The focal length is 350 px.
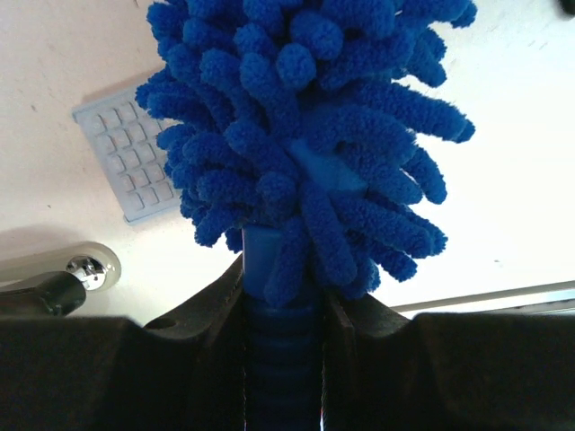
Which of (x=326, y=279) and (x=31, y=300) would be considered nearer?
(x=326, y=279)

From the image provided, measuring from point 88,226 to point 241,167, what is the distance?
0.208m

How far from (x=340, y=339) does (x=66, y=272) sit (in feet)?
0.692

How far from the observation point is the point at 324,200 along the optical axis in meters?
0.086

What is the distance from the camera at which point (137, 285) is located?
0.867 ft

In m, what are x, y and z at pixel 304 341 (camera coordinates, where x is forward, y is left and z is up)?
(0.094, -0.004, -0.034)

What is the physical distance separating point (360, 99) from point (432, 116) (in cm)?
1.7

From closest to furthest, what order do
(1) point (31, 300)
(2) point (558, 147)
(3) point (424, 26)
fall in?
(3) point (424, 26) < (1) point (31, 300) < (2) point (558, 147)

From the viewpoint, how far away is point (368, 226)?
87mm

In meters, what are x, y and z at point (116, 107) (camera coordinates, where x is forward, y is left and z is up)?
(0.211, 0.103, 0.065)

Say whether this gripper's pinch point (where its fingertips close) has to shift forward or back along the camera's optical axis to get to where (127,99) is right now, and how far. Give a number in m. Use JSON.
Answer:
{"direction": "forward", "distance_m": 0.060}

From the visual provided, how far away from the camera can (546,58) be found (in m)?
0.215

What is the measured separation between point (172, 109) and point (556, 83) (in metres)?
0.243

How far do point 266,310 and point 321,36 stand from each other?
6.7 cm

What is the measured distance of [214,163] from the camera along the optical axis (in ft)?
0.302

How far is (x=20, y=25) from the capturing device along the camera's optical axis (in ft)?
0.694

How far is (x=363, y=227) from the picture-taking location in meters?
0.088

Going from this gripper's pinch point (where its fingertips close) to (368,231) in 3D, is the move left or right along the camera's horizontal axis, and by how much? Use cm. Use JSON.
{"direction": "right", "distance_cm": 2.2}

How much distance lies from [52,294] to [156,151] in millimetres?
104

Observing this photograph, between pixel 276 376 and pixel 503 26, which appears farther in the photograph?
pixel 503 26

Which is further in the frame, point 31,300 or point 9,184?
point 9,184

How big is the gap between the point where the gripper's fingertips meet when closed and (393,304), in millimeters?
153

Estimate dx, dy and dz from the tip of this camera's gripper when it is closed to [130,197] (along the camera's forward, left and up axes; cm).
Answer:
(7.8, 10.0, 2.9)

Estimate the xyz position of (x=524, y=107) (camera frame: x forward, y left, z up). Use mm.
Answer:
(224, -152, 69)

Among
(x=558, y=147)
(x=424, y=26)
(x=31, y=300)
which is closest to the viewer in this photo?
(x=424, y=26)

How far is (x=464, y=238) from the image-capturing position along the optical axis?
25.1 cm

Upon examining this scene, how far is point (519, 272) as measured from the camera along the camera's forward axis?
0.259 m
